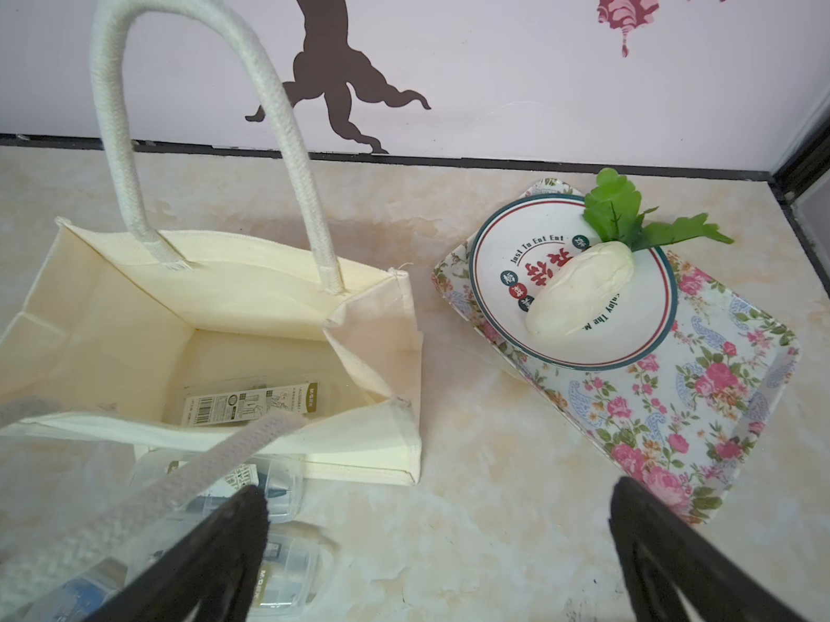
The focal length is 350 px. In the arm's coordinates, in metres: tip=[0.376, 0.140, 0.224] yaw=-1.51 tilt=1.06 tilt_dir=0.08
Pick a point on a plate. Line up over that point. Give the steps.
Plate: at (640, 305)
Spot straight below the gripper: (448, 540)
Offset right in the image: about 0.189 m
Offset up in the image: about 0.182 m
Image right, in the arm's axes = (cos(yaw), sin(yaw)) = (cos(-1.51), sin(-1.51)) = (0.061, -0.998)
Image up, in the arm's axes = (-sin(yaw), cos(yaw)) = (0.998, 0.061)
Move = offset right * image right + offset up * image up = 0.189 * (0.061, -0.998) + 0.182 * (0.998, 0.061) = (0.193, -0.178) m
Goal = tip + move = (0.376, 0.140) + (0.193, -0.178) = (0.569, -0.038) m
Length of the move = sqrt(0.193^2 + (-0.178)^2) = 0.263 m
Lined up before the move (within 0.02 m)? 0.263 >= 0.02, so no
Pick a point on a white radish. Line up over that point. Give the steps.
White radish: at (579, 294)
Spot straight below the gripper: (448, 540)
Offset right in the image: about 0.116 m
Offset up in the image: about 0.169 m
Image right, in the arm's axes = (cos(yaw), sin(yaw)) = (cos(-1.51), sin(-1.51)) = (0.061, -0.998)
Image up, in the arm's axes = (-sin(yaw), cos(yaw)) = (0.998, 0.061)
Move = offset right * image right + offset up * image up = 0.116 * (0.061, -0.998) + 0.169 * (0.998, 0.061) = (0.176, -0.105) m
Goal = tip + move = (0.376, 0.140) + (0.176, -0.105) = (0.552, 0.035) m
Length of the move = sqrt(0.176^2 + (-0.105)^2) = 0.205 m
Lined up before the move (within 0.02 m)? 0.205 >= 0.02, so no
